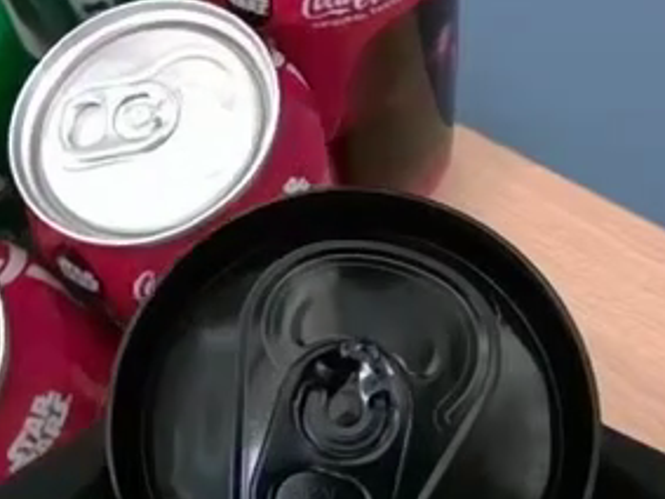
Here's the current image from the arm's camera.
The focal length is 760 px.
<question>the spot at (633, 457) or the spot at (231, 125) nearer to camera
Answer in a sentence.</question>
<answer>Between the spot at (633, 457) and the spot at (231, 125), the one that comes first in depth is the spot at (633, 457).</answer>
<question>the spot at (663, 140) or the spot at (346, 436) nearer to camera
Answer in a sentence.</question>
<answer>Between the spot at (663, 140) and the spot at (346, 436), the one that comes first in depth is the spot at (346, 436).</answer>
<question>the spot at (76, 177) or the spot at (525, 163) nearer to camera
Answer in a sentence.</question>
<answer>Between the spot at (76, 177) and the spot at (525, 163), the one that comes first in depth is the spot at (76, 177).</answer>
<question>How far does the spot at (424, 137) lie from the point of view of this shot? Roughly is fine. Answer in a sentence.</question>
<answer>From where the picture was taken, the spot at (424, 137) is about 23 centimeters away.</answer>
